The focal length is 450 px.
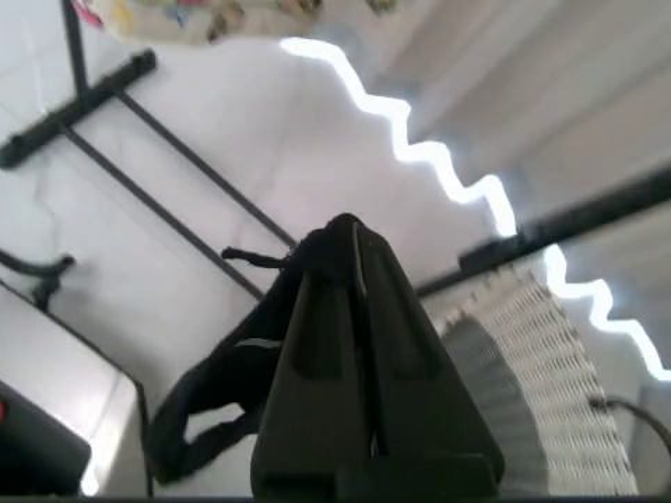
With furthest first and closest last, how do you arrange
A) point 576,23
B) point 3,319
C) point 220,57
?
point 220,57, point 576,23, point 3,319

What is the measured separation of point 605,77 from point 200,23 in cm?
76.2

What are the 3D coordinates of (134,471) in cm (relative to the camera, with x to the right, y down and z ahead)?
(-25.4, 27.9, 55.3)

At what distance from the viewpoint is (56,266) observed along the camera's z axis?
788 millimetres

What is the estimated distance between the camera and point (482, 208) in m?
1.204

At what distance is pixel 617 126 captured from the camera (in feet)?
2.925

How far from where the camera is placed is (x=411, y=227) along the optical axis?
112.3cm

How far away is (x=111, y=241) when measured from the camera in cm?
84.8

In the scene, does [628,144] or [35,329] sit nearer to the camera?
[35,329]

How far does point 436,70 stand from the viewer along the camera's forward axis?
1.022 metres

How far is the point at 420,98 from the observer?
3.580 ft

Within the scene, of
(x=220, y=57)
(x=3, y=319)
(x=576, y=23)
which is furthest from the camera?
(x=220, y=57)

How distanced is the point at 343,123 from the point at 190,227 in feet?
1.467

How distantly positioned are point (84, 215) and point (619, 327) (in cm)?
138.0

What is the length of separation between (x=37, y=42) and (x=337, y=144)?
2.193 feet

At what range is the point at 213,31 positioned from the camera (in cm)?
43.3

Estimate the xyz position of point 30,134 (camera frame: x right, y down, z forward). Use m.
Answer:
(-0.575, -0.220, 0.809)

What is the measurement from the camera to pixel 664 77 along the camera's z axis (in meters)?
0.790

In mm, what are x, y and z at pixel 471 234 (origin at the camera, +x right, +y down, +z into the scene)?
(348, -46, 1182)

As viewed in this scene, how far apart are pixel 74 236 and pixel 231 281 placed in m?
0.309

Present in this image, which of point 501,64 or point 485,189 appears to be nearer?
point 501,64

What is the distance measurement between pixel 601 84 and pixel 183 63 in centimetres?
85.1
